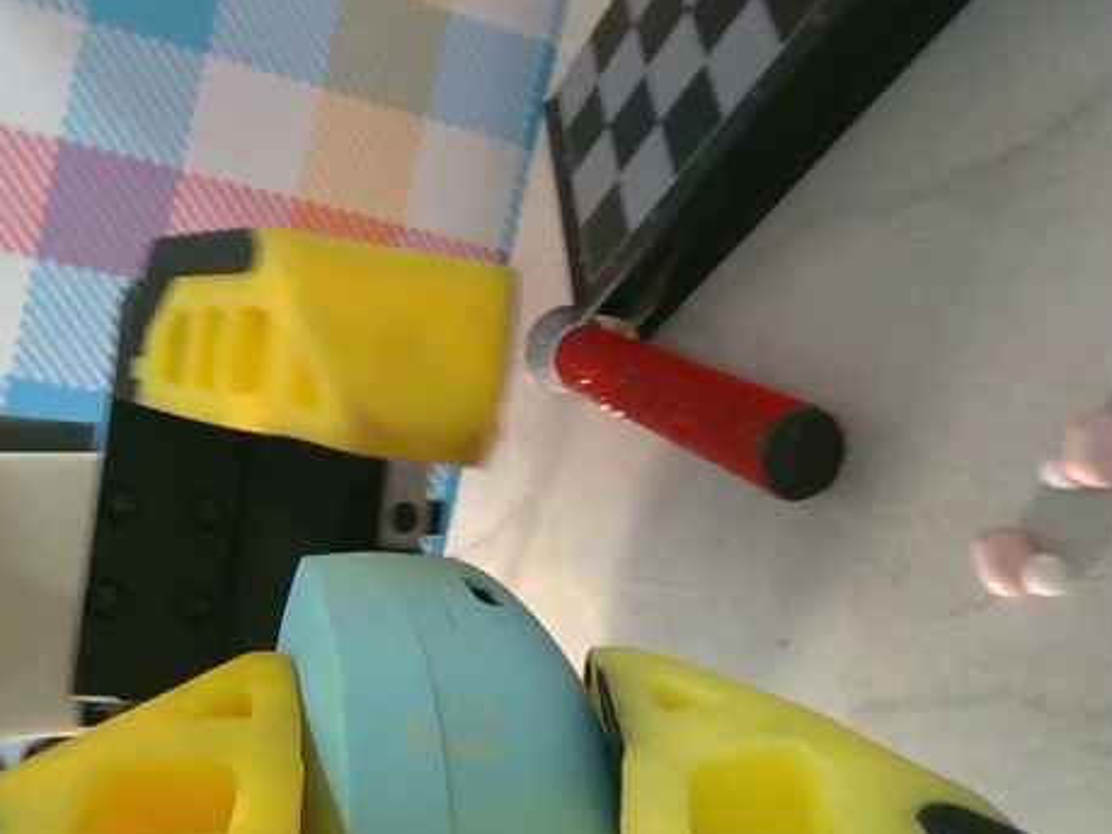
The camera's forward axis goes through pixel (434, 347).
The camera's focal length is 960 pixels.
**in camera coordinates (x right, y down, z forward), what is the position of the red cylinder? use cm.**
[11.0, 2.5, 41.3]

